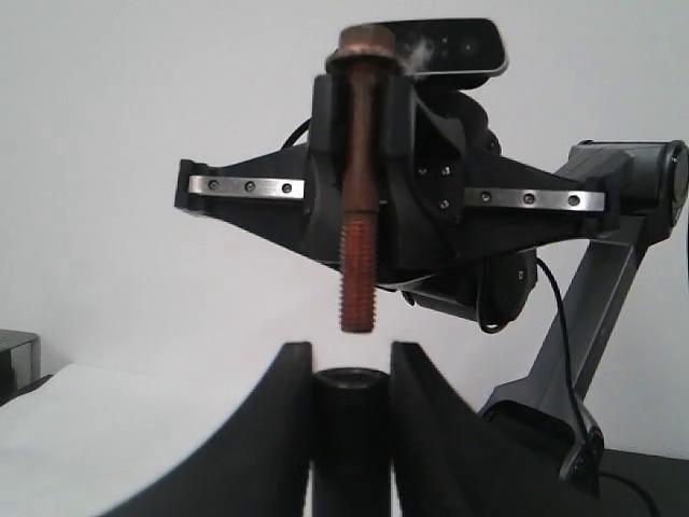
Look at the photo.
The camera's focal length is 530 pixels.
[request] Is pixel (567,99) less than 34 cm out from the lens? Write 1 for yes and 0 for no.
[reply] 0
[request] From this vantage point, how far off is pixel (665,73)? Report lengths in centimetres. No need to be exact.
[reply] About 68 cm.
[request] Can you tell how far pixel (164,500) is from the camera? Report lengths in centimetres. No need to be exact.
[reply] Pixel (164,500) sits about 6 cm away.
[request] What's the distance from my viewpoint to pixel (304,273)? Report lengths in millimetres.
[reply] The depth is 805 mm.
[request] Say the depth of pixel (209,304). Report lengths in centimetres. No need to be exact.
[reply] Roughly 84 cm.
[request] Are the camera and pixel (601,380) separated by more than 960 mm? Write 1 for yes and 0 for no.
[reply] 0
